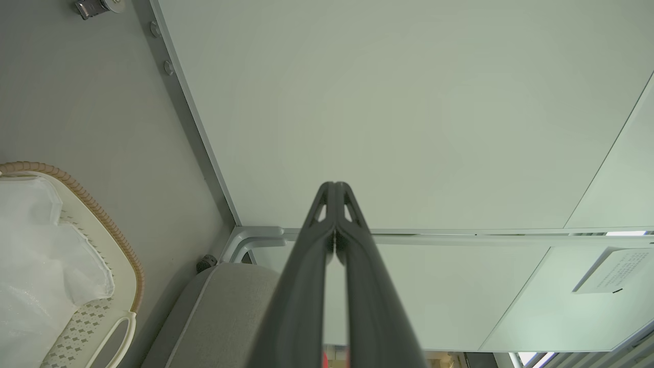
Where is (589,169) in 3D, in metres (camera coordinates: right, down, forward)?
(0.737, -0.017, 0.674)

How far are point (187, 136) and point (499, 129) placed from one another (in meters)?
0.869

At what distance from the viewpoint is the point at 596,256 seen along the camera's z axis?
875 millimetres

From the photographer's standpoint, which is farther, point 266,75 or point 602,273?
point 602,273

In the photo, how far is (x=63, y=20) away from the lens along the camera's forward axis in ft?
1.328

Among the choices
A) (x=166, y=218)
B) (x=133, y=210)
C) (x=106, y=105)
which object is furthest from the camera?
(x=166, y=218)

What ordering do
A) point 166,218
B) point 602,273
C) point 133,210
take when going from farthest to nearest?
point 602,273
point 166,218
point 133,210

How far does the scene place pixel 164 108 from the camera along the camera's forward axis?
65.5 cm

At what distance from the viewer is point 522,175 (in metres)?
0.701

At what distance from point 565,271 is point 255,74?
4.301 feet

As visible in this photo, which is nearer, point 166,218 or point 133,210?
point 133,210

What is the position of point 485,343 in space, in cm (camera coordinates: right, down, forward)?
(88.7, 95.1, 137.1)

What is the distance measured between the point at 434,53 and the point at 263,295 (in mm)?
701

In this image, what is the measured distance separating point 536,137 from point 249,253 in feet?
3.419

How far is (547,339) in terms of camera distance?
1302 mm

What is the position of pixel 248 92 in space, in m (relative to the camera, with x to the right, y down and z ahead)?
(-0.200, -0.209, 0.628)

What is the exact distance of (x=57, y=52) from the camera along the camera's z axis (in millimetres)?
401

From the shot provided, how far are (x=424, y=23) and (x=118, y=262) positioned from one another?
2.361 feet

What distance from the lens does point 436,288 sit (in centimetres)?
108.6

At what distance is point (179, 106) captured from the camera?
2.341 feet

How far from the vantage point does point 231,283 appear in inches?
25.75

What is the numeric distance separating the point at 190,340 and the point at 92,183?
0.390 metres

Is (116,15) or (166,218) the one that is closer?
(116,15)
